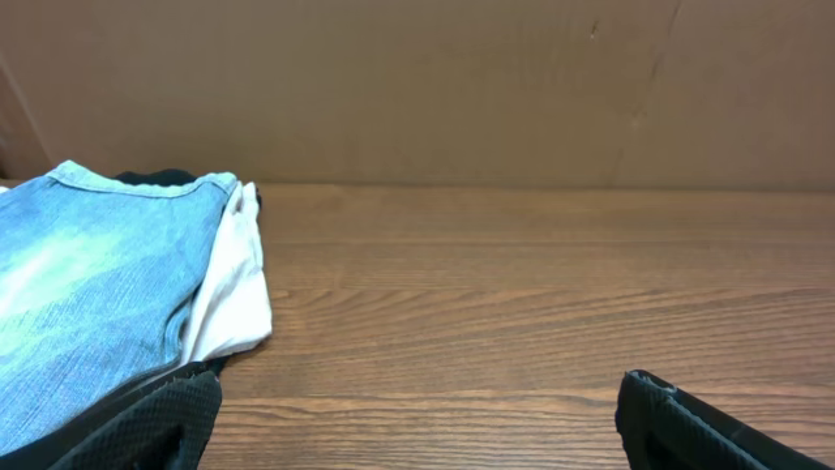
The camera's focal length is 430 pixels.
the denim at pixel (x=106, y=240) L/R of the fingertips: left
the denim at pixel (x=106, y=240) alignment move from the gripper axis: 11 in left, 4 in down
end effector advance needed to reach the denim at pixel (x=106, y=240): 11 in
